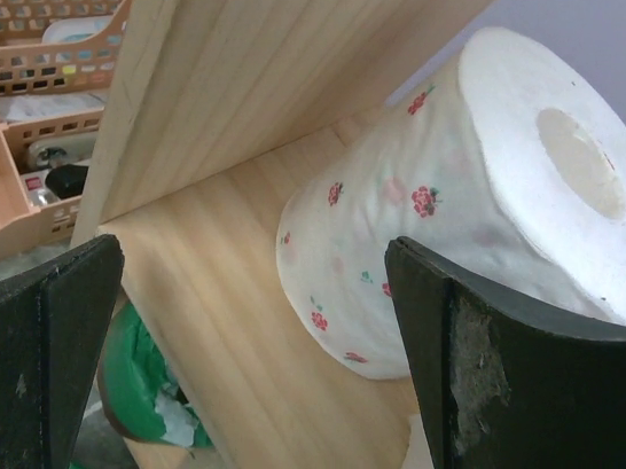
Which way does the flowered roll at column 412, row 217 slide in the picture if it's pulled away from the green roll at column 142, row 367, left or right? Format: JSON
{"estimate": "right"}
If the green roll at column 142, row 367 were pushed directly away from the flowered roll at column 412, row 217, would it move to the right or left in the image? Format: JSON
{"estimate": "left"}
